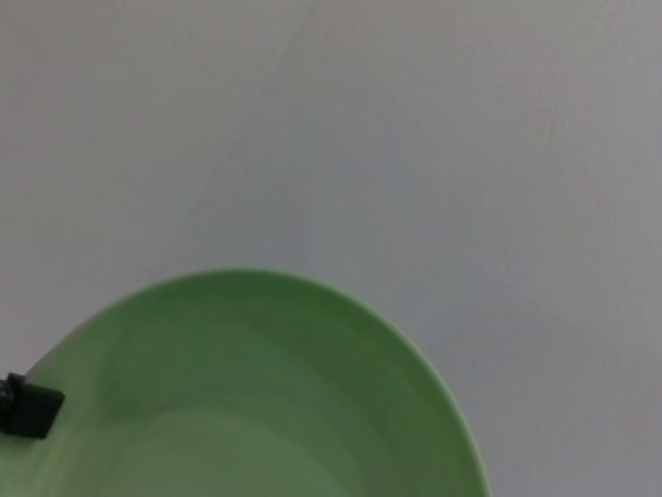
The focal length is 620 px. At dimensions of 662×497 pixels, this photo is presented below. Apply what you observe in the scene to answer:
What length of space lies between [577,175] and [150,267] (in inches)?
15.14

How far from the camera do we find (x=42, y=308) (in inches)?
22.54

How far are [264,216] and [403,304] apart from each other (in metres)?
0.150

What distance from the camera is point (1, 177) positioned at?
0.591m

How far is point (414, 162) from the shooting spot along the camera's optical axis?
1.837 feet

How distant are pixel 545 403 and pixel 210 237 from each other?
32.1cm

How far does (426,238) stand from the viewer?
0.546 meters

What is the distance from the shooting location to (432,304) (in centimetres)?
53.5

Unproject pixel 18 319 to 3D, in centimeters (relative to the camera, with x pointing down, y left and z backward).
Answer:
(6.2, 28.7, -56.8)

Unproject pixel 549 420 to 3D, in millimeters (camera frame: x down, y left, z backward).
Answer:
(136, -169, -503)

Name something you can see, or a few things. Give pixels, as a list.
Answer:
- plate (259,404)

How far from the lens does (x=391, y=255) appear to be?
1.799ft

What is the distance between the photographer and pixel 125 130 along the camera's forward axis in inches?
23.46

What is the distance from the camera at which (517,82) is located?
21.90 inches

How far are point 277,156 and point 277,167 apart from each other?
10 mm
